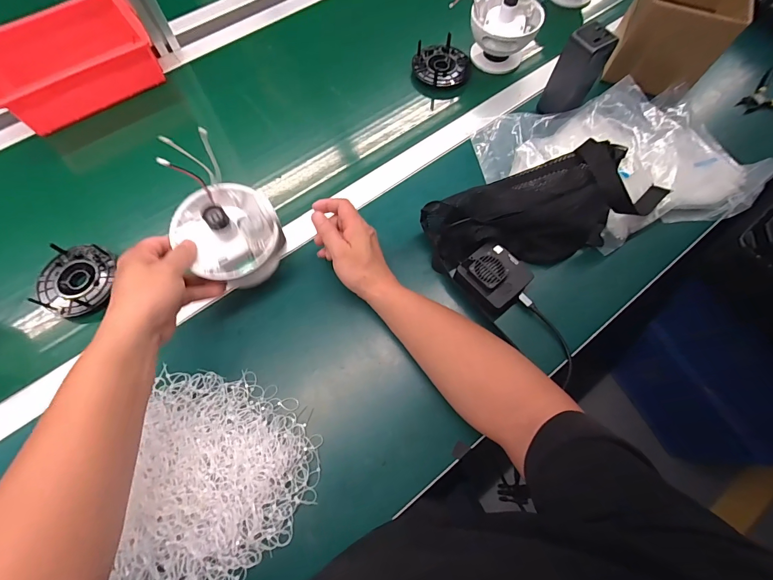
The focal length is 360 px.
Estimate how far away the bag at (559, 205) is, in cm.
48.8
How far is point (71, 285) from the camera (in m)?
0.474
